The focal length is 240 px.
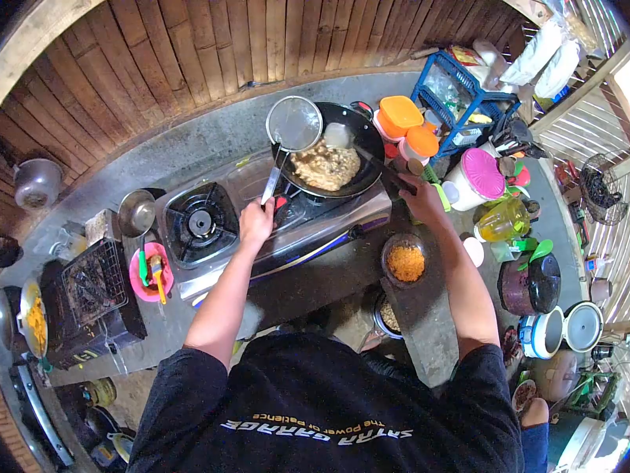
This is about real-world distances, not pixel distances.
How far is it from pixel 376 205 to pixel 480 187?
404 millimetres

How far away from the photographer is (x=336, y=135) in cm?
66.8

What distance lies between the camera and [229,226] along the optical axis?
2.234 ft

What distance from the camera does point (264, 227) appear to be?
0.49 m

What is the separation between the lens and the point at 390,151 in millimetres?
812

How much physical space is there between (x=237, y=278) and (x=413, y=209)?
14.25 inches

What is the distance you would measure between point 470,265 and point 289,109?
55.0 cm

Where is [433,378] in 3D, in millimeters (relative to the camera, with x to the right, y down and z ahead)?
(447, 536, 721)

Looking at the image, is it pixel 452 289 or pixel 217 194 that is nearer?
pixel 452 289

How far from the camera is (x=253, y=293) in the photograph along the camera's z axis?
0.71 meters

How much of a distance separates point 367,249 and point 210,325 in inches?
24.46

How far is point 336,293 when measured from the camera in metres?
0.84

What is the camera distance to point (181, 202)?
687mm

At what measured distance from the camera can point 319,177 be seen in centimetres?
68.1

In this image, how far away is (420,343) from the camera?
76.1cm

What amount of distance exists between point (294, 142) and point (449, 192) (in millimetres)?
578

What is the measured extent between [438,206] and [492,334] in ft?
0.86

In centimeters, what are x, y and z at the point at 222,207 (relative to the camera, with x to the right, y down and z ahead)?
(-27.7, -8.7, 68.4)

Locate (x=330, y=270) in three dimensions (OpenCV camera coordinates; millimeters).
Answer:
(52, 115, 806)
